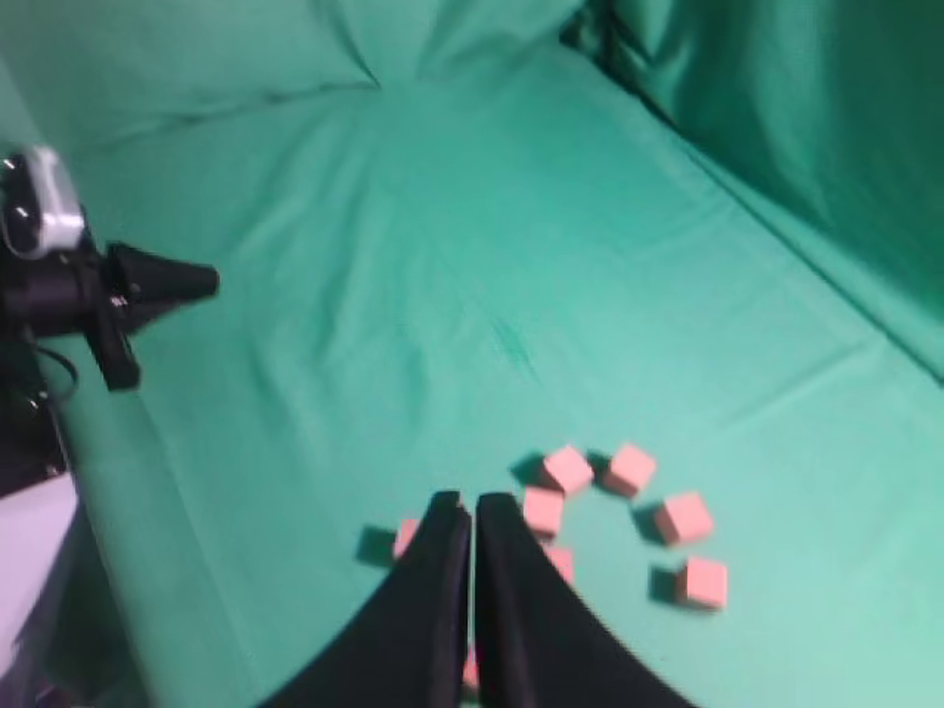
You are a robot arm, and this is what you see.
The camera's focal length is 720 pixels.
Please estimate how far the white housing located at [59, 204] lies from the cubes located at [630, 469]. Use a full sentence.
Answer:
Measured point to point, the white housing located at [59, 204] and the cubes located at [630, 469] are 478 millimeters apart.
